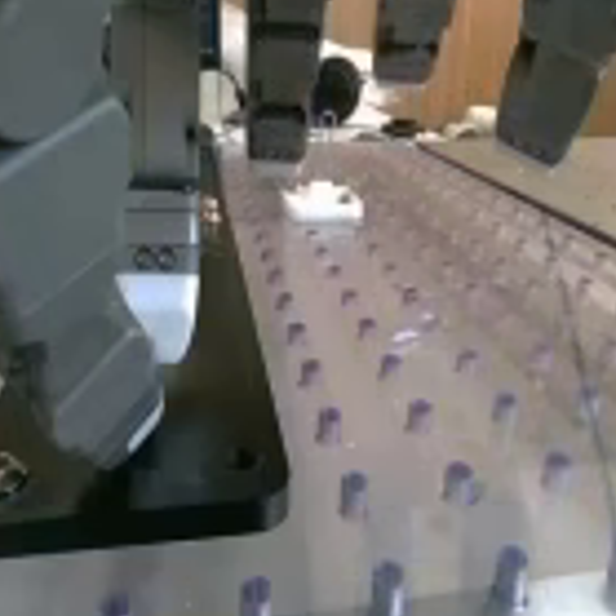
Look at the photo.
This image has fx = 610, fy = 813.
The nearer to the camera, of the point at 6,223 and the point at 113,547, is the point at 6,223.
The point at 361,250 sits 28.1 cm from the camera.
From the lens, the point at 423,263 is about 26.8 cm away.
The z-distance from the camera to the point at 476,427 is 15.9 cm.
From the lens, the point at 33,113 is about 6.4 cm away.
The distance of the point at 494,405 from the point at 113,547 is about 10.3 cm.
